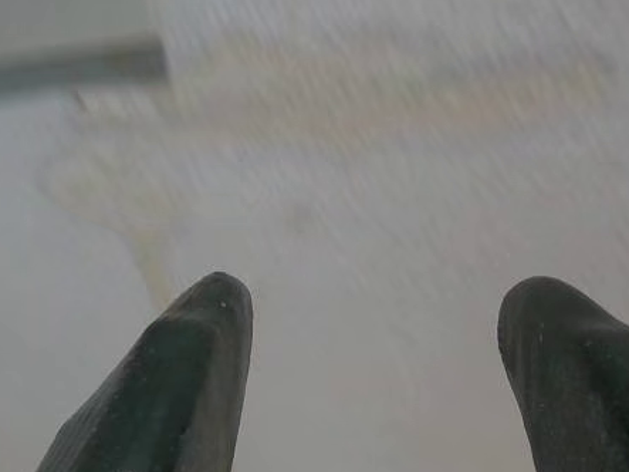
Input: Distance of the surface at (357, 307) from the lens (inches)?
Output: 7.2 inches.
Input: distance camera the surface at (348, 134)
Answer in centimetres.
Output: Around 15.8 centimetres.
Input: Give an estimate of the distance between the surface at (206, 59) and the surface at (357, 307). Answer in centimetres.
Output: Around 8.7 centimetres, point to point.
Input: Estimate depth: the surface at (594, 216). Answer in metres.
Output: 0.148 metres, roughly.
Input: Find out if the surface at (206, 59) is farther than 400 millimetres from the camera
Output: no
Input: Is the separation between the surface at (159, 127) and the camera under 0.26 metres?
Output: yes
